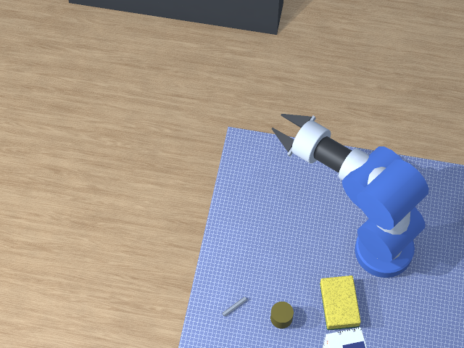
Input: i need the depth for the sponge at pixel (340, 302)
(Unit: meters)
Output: 2.07m
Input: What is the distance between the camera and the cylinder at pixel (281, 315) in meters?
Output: 2.05m
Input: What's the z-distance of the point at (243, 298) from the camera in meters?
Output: 2.10m
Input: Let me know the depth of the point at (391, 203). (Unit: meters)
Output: 1.89m
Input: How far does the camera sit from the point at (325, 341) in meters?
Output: 1.88m
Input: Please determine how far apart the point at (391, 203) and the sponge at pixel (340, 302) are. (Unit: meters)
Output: 0.30m
